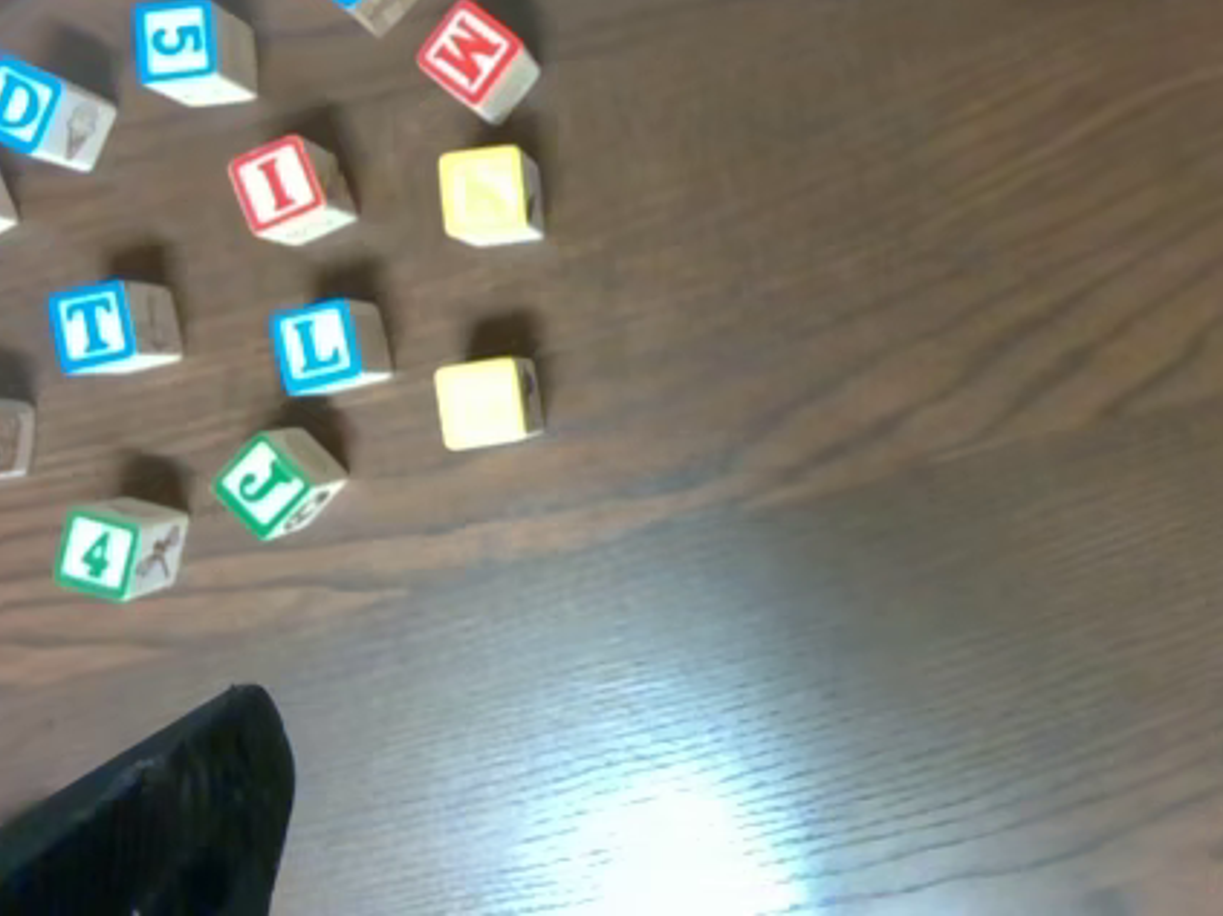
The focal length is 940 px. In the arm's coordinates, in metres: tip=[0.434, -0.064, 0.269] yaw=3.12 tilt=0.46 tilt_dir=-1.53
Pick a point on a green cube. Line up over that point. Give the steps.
Green cube: at (284, 478)
Going straight down, the gripper lands at: (759, 502)
Gap right in the picture ≈ -0.177 m
Gap up in the picture ≈ 0.008 m
Picture right, in the arm's axes = (cos(yaw), sin(yaw)) = (cos(3.12), sin(3.12)) = (-1.000, 0.022)
Picture up, in the arm's axes = (-sin(yaw), cos(yaw)) = (-0.022, -1.000)
Move = gap right × picture right + gap up × picture up = -0.177 × (-1.000, 0.022) + 0.008 × (-0.022, -1.000) = (0.177, -0.012) m
New position = tip + move = (0.434, -0.064) + (0.177, -0.012) = (0.611, -0.076) m
Distance to move = √(0.177² + (-0.012)²) = 0.177 m
Lined up already (within 0.02 m)? 0.177 ≥ 0.02, so no
